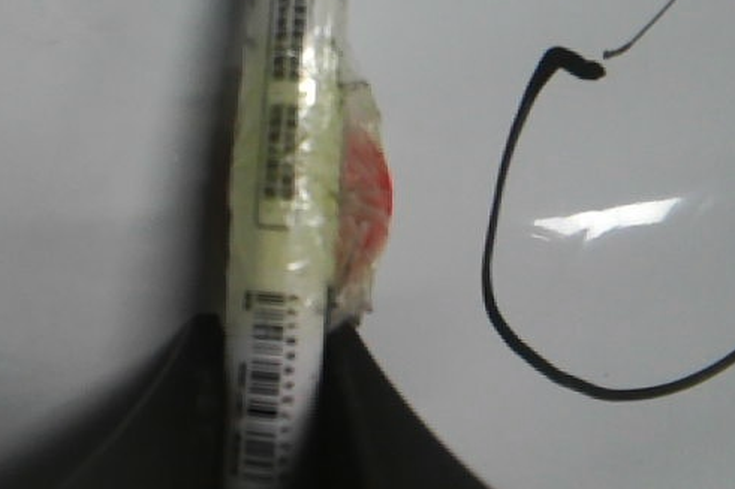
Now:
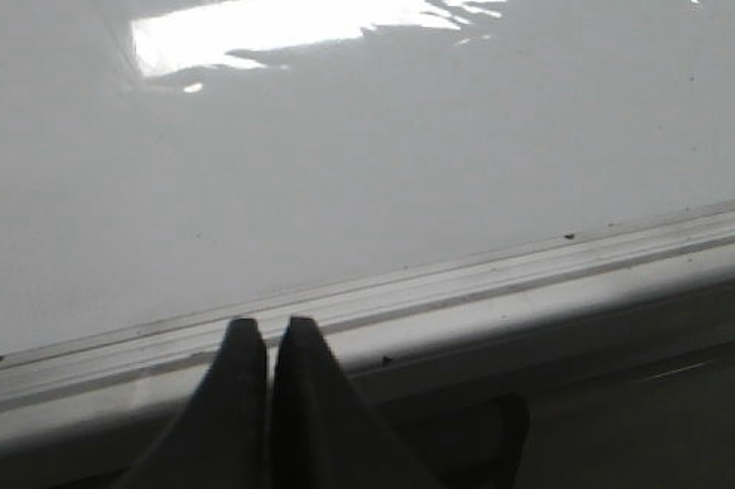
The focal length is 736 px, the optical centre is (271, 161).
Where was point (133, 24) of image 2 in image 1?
out of view
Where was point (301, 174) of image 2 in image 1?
out of view
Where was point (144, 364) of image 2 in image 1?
out of view
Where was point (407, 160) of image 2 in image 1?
out of view
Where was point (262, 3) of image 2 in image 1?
out of view
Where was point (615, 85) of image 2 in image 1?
out of view
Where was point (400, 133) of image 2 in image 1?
out of view
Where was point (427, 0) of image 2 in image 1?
out of view
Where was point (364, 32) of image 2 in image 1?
out of view
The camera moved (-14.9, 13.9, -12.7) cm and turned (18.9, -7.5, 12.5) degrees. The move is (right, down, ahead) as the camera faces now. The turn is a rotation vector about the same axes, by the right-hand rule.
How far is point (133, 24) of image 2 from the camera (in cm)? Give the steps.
Match in image 1: out of view, so can't triangulate
Depth by eye ≈ 18.2 cm
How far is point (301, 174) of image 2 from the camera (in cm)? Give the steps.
Match in image 1: out of view, so can't triangulate
Depth by eye ≈ 17.7 cm
